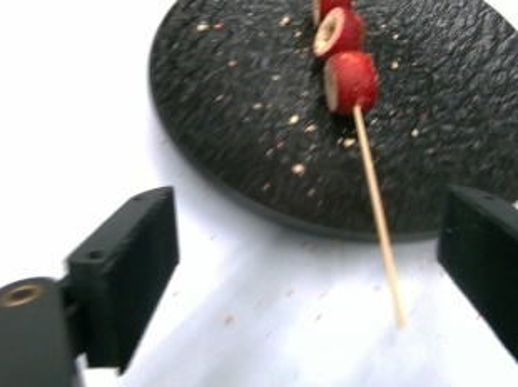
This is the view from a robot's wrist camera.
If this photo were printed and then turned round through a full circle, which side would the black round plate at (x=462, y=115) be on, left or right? right
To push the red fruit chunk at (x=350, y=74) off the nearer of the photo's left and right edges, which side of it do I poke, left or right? left
